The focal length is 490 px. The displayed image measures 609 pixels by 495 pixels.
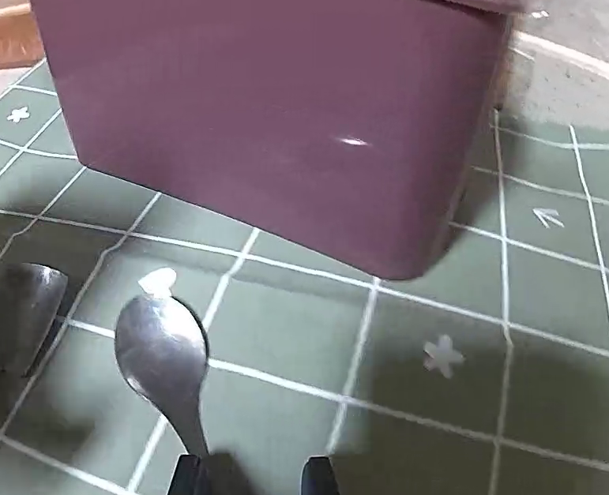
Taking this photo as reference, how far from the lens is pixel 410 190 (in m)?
0.146

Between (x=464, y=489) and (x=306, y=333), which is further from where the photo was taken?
(x=306, y=333)

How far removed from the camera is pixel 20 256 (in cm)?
17.5

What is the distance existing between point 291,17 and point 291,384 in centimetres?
10.7

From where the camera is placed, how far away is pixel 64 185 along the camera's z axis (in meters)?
0.214

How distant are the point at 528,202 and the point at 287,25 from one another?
5.84 inches

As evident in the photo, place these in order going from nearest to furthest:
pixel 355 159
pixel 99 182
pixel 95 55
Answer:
pixel 355 159
pixel 95 55
pixel 99 182

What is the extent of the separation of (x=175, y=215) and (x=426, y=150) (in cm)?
10.8

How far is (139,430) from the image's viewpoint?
0.420 ft

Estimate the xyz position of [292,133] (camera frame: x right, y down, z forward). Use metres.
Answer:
(-0.003, -0.037, 0.153)

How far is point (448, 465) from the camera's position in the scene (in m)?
0.125

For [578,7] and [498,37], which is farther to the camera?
[578,7]

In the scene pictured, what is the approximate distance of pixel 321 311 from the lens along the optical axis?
0.527 ft

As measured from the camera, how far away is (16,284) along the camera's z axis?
16.3 centimetres

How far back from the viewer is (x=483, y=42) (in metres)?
0.110

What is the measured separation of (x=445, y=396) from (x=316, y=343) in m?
0.044

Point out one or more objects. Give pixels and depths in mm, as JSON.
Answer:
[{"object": "spoon", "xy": [163, 355], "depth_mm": 145}]

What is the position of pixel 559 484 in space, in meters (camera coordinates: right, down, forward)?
(0.080, 0.067, 0.120)
